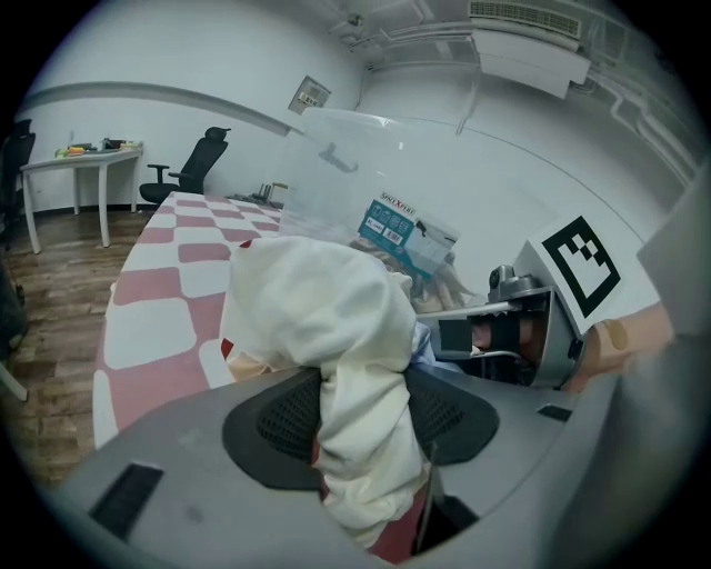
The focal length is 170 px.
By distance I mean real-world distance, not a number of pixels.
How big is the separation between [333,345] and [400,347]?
0.037m

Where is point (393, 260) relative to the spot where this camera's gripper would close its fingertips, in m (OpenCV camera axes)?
(0.053, -0.093, 0.170)

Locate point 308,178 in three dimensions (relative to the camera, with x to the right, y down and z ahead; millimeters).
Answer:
(-99, -212, 296)

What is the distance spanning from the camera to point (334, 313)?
8.6cm

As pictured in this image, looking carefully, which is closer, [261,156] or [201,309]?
[201,309]

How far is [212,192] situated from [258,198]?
625 millimetres

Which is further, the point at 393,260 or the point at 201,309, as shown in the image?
the point at 393,260

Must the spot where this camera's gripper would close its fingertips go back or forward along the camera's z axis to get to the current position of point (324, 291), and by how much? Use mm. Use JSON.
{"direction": "back", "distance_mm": 20}

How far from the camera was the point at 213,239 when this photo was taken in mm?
244

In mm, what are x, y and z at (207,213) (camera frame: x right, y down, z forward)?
(-359, -168, 303)

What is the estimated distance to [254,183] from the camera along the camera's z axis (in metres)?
1.929

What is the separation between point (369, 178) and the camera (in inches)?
9.90

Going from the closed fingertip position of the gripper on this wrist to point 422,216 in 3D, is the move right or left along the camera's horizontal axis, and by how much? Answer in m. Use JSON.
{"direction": "right", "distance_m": 0.091}

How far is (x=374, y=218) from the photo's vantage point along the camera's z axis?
10.69 inches

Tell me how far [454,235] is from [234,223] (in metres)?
0.447

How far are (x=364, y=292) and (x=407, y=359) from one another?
4.6 centimetres

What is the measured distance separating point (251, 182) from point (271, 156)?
45.9 cm

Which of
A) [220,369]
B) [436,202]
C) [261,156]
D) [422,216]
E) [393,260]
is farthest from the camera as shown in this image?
[261,156]

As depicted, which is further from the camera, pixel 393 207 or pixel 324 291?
pixel 393 207

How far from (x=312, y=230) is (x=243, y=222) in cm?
19.2

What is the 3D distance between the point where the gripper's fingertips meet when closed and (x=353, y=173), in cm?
28.6

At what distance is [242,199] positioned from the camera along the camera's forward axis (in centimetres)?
179.4

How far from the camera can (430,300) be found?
27.1 centimetres

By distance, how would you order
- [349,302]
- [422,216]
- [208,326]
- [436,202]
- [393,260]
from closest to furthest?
[349,302] → [208,326] → [422,216] → [393,260] → [436,202]

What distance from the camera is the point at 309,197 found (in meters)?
0.310

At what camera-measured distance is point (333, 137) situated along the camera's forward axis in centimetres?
25.0

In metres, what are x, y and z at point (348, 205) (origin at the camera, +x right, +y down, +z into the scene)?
(-0.017, -0.141, 0.283)
